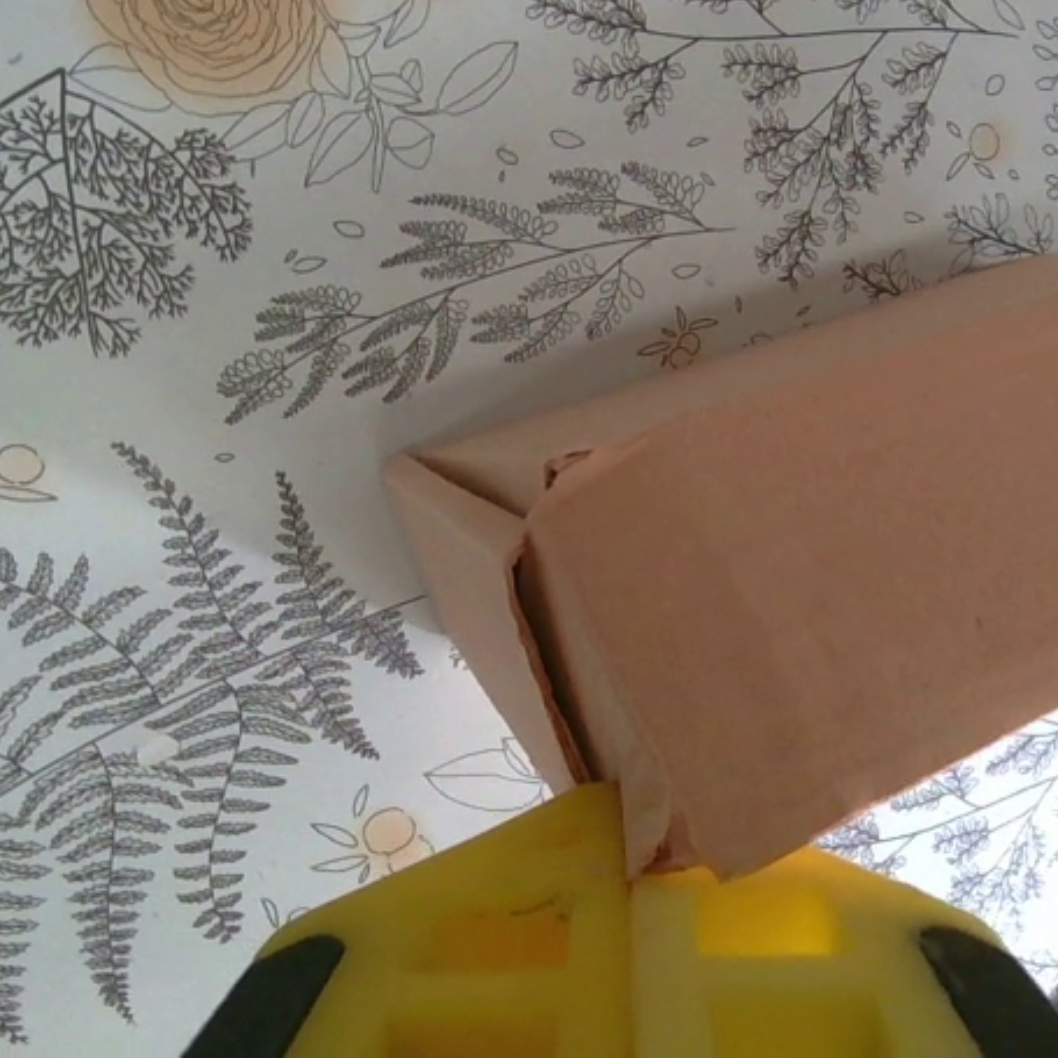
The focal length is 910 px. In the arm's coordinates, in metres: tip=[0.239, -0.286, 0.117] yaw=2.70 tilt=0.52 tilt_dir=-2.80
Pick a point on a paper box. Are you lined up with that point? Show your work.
Paper box: at (763, 582)
Going straight down, the gripper lands at: (445, 627)
Gap right in the picture ≈ 0.009 m
Gap up in the picture ≈ 0.028 m
Picture right, in the arm's axes = (cos(yaw), sin(yaw)) = (cos(2.70), sin(2.70)) = (-0.904, 0.427)
Picture up, in the arm's axes = (-sin(yaw), cos(yaw)) = (-0.427, -0.904)
Move = gap right · picture right + gap up · picture up = 0.009 · (-0.904, 0.427) + 0.028 · (-0.427, -0.904) = (-0.020, -0.021) m
New position = tip + move = (0.239, -0.286) + (-0.020, -0.021) = (0.219, -0.307) m
Length of the move = √((-0.020)² + (-0.021)²) = 0.029 m
Lined up (within 0.02 m)? 0.029 ≥ 0.02, so no
